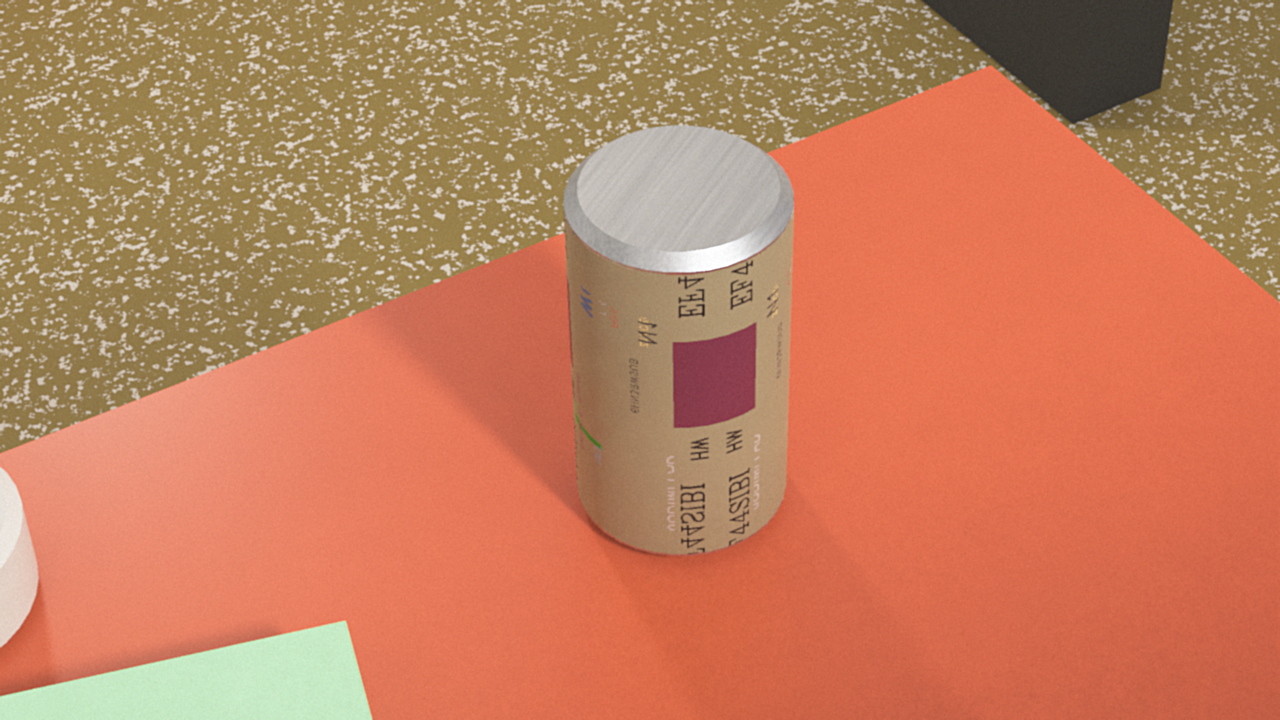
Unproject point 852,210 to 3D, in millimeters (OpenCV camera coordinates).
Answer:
(76, -53, 918)

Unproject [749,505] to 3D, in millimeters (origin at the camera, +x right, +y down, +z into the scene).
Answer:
(33, 44, 784)

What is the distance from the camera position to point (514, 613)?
0.778 meters

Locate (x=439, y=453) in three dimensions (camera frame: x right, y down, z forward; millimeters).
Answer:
(-65, 30, 830)

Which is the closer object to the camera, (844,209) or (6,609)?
(6,609)

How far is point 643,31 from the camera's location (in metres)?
2.374

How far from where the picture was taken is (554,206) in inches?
86.05

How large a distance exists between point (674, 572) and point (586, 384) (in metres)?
0.070

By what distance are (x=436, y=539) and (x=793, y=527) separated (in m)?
0.111

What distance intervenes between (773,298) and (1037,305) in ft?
0.564

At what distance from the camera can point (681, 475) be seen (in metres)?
0.765

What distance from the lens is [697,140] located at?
749 mm

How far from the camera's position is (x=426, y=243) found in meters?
2.152

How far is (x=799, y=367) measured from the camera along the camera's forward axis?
2.811 ft

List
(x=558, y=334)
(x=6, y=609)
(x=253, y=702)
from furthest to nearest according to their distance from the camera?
(x=558, y=334)
(x=6, y=609)
(x=253, y=702)

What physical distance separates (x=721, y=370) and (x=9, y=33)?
70.31 inches

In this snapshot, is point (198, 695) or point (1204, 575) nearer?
point (198, 695)

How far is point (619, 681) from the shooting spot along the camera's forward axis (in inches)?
29.80

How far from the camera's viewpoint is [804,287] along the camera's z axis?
34.92 inches

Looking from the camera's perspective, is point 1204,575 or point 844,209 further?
point 844,209

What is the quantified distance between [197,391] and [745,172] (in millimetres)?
221

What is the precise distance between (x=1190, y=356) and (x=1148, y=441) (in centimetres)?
4.5

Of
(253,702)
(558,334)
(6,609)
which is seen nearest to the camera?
(253,702)
